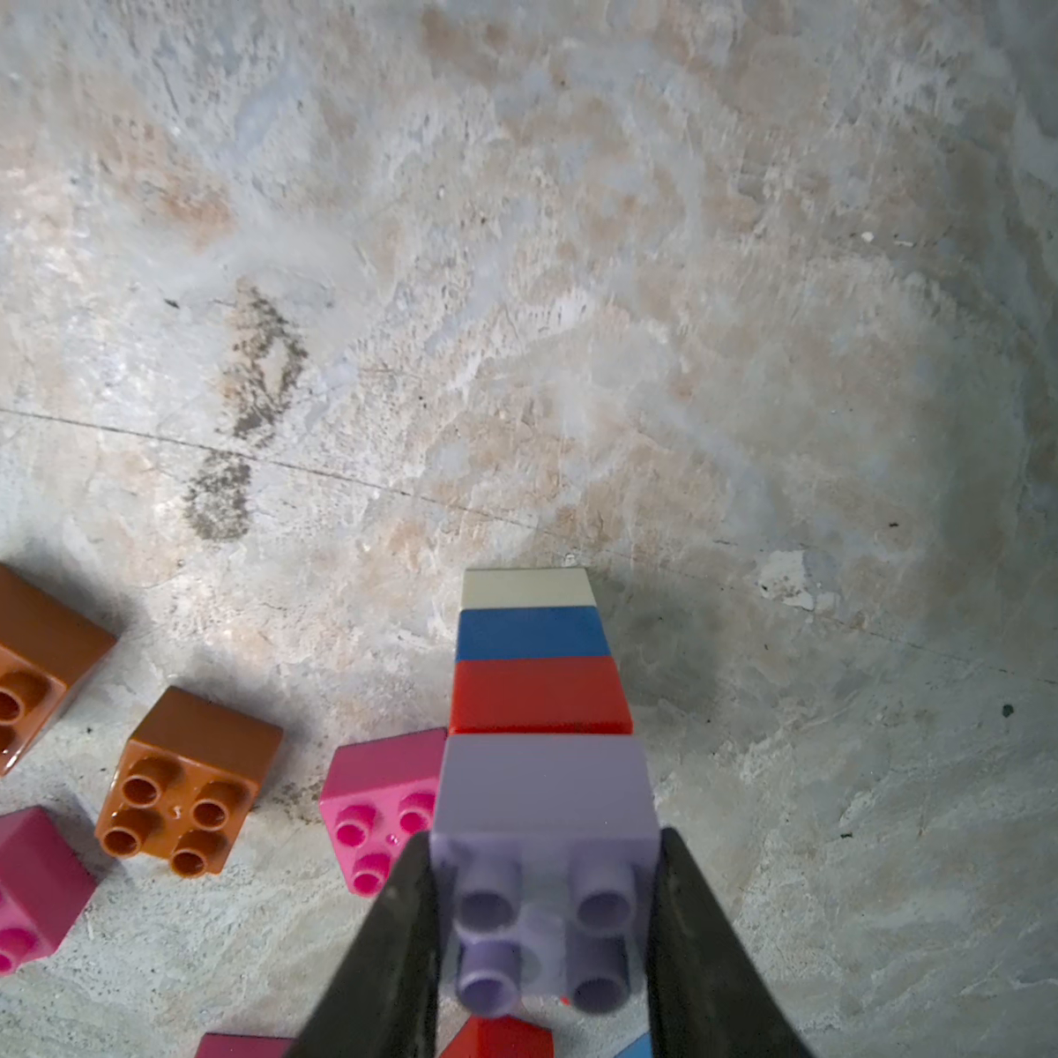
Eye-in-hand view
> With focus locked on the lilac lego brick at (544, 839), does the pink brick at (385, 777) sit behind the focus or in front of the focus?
behind the focus
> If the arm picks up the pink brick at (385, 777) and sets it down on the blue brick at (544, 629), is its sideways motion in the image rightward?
yes
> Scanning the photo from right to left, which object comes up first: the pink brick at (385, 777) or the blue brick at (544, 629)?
the blue brick
